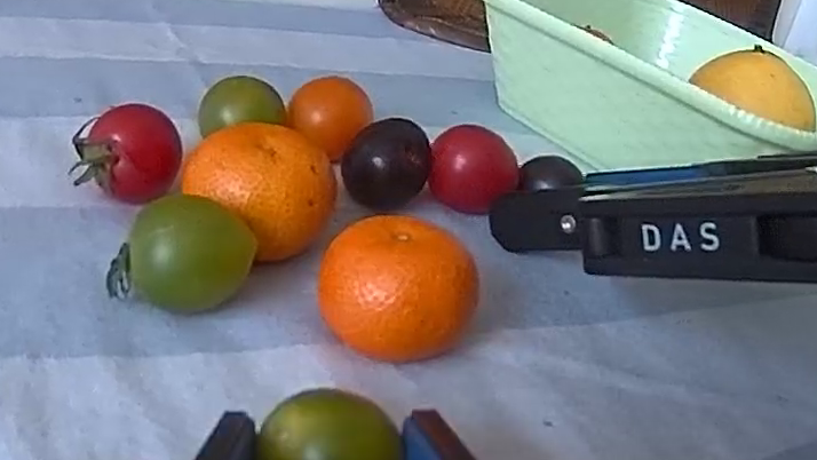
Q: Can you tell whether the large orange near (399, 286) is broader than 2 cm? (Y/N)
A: Y
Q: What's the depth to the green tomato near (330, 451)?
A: roughly 14 cm
